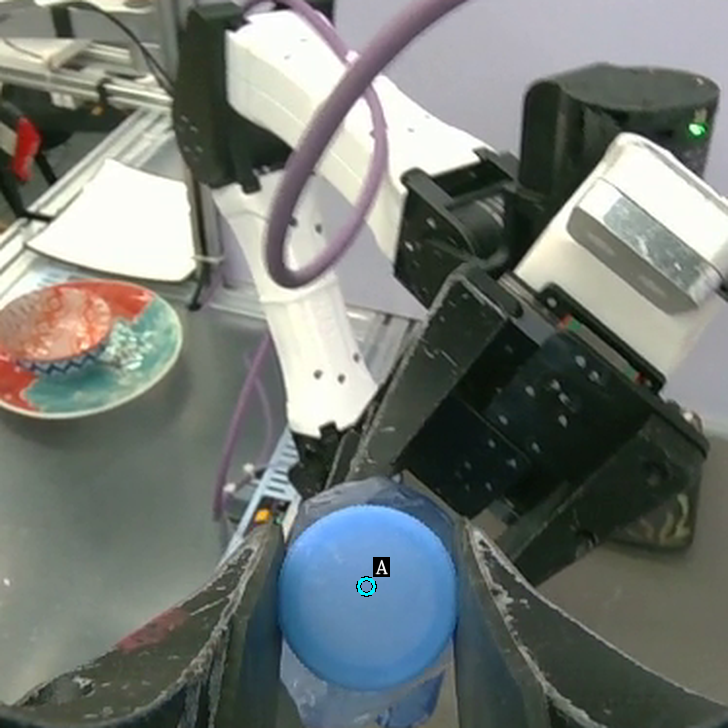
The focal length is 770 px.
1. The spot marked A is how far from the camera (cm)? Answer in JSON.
{"value_cm": 12.7}
